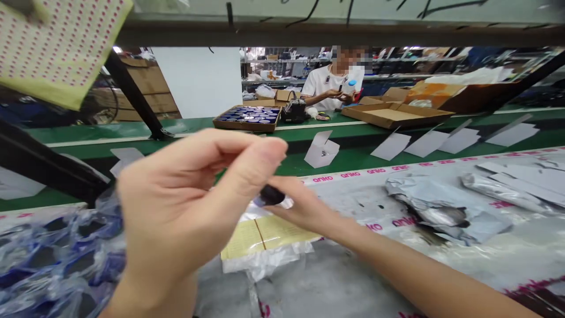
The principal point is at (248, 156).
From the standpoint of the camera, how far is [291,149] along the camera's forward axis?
0.805 metres

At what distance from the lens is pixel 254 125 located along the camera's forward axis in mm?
673

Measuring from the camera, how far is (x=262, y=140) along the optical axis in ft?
0.218

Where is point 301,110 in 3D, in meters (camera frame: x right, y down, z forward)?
(0.291, -0.340, 0.762)

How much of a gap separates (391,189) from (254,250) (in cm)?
38.8

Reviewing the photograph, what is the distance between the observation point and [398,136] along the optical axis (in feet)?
1.593

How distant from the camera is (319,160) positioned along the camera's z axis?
0.451 m

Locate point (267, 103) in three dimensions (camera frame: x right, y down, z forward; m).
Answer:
(0.250, -0.948, 1.831)

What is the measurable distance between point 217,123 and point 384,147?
28.05 inches

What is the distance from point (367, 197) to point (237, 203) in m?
0.452

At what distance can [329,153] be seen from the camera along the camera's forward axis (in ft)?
1.511

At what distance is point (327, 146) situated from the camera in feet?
1.512

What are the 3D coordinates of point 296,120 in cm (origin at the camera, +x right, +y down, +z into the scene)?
(27.5, -28.3, 79.5)

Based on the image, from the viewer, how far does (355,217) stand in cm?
32.0

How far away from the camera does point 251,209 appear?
332 millimetres
